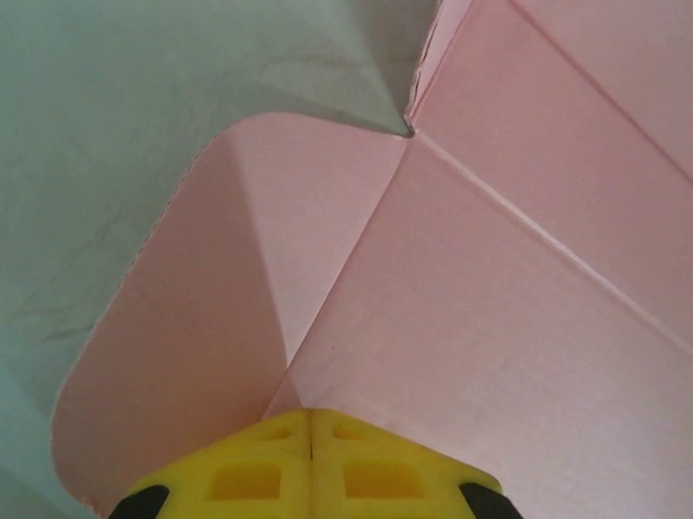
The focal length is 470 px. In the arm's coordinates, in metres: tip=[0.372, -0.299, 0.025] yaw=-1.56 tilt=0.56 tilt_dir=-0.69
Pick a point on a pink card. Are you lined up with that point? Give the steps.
Pink card: at (504, 331)
Where the gripper would land: (307, 432)
Error right in the picture ≈ 0.045 m
Error up in the picture ≈ 0.019 m
Picture right, in the arm's axes = (cos(yaw), sin(yaw)) = (cos(-1.56), sin(-1.56)) = (0.011, -1.000)
Picture up, in the arm's axes = (-sin(yaw), cos(yaw)) = (1.000, 0.011)
Move = error right × picture right + error up × picture up = 0.045 × (0.011, -1.000) + 0.019 × (1.000, 0.011) = (0.019, -0.045) m
Goal = tip + move = (0.372, -0.299) + (0.019, -0.045) = (0.391, -0.344) m
Distance to move = √(0.019² + (-0.045)²) = 0.049 m
Lined up (within 0.02 m)? 0.049 ≥ 0.02, so no
